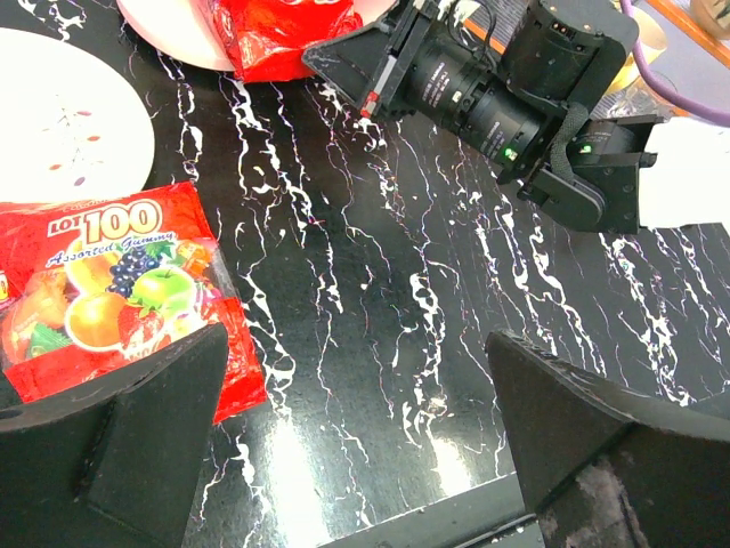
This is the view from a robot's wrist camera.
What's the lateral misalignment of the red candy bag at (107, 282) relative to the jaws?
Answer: For the red candy bag at (107, 282): 16.0 cm left.
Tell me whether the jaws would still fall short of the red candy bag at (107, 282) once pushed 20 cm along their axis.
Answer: No
